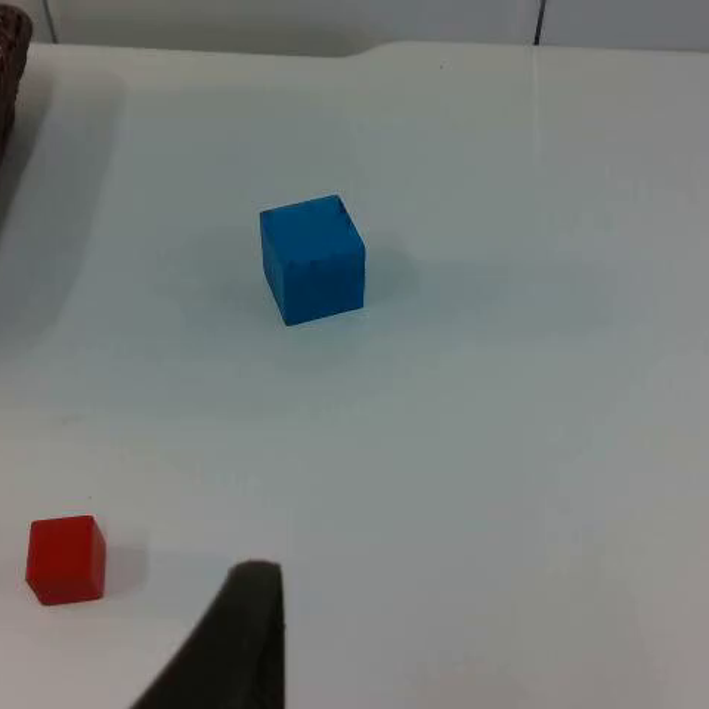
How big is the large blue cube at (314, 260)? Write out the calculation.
True size ~ 6.8 cm
Opposite edges: (300, 202), (328, 315)
Size in the image = sqrt((328 - 300)**2 + (315 - 202)**2) = 116 px
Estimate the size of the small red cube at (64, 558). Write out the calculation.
True size ~ 3.8 cm
Opposite edges: (64, 517), (64, 601)
Size in the image = 601 - 517 = 84 px
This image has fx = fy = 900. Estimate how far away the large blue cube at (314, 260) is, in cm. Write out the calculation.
Distance = focal length * true size / size in the image = 900 * 6.8 / 116 = 52.8 cm
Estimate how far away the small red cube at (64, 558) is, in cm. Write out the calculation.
Distance = focal length * true size / size in the image = 900 * 3.8 / 84 = 40.7 cm
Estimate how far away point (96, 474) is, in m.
0.466
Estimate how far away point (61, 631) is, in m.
0.411
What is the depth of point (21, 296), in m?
0.553
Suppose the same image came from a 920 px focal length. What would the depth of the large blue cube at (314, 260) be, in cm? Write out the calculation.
Distance = focal length * true size / size in the image = 920 * 6.8 / 116 = 53.9 cm
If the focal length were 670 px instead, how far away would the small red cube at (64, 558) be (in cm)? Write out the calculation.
Distance = focal length * true size / size in the image = 670 * 3.8 / 84 = 30.3 cm
